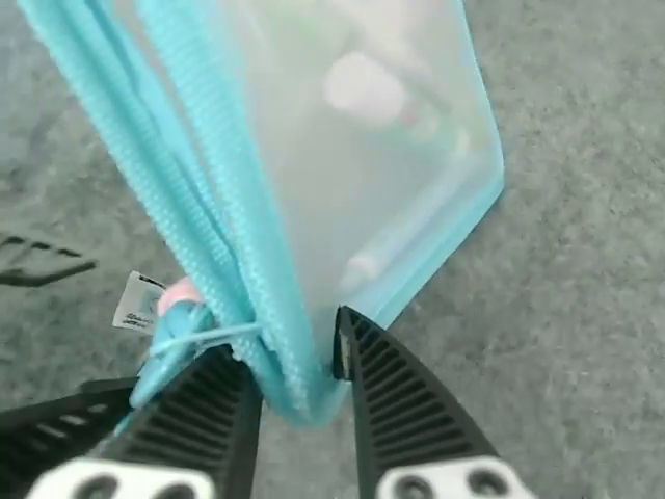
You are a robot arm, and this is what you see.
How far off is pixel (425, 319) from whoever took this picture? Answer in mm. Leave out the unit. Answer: 241
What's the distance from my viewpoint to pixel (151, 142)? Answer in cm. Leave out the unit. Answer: 8.3
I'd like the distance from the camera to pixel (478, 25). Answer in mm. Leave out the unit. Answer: 276
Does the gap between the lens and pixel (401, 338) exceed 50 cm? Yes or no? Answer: No
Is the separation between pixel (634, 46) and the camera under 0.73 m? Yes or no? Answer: Yes
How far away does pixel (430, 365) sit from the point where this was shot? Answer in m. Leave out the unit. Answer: 0.238
